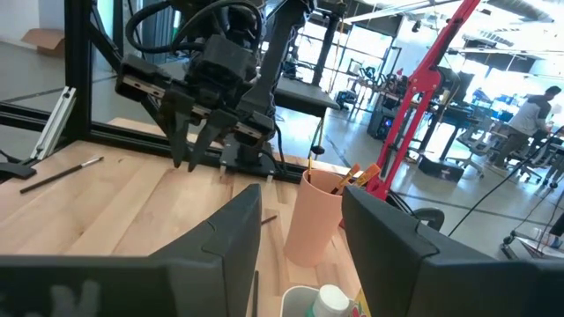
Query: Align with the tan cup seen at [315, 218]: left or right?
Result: right
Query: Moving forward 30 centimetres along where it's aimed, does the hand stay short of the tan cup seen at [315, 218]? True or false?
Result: false
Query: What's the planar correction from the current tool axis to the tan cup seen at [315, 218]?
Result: right 3.8 centimetres; down 15.5 centimetres
